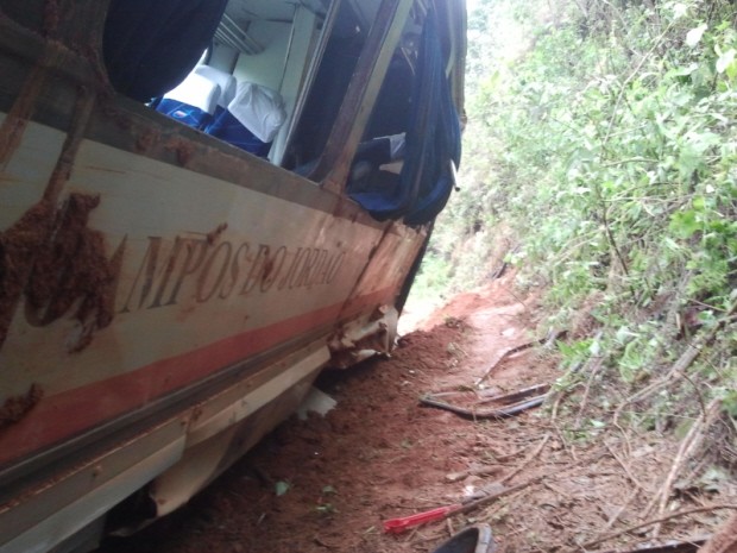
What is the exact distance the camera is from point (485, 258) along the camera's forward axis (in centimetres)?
1227

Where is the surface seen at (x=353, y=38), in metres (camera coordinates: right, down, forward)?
(-0.10, -1.55, 3.52)

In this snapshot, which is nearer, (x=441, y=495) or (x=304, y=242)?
(x=304, y=242)

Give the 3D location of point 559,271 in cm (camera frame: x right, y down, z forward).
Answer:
(215, -5, 607)

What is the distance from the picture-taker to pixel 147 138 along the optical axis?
1.28 meters

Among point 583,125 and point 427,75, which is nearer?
point 427,75

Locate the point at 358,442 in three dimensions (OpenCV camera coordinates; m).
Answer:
(-0.07, 1.20, 3.88)

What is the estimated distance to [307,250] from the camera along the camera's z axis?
2.49 m

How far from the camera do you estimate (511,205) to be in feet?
32.6

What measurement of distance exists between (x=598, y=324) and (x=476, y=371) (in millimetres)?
1379

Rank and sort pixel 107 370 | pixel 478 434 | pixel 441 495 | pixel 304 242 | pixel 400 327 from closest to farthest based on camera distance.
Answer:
1. pixel 107 370
2. pixel 304 242
3. pixel 441 495
4. pixel 478 434
5. pixel 400 327

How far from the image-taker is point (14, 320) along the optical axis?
1.11 meters

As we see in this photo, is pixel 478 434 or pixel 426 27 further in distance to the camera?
pixel 478 434

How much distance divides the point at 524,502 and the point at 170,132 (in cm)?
255

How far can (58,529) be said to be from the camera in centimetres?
143

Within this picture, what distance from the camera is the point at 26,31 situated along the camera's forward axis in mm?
952

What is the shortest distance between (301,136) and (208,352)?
178 centimetres

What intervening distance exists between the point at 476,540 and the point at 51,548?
1608mm

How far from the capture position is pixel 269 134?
3562mm

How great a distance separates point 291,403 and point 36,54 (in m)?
2.60

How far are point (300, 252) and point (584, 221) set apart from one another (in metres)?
3.38

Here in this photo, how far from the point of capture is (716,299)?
3387mm

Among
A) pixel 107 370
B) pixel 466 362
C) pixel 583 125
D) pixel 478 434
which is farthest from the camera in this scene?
pixel 466 362
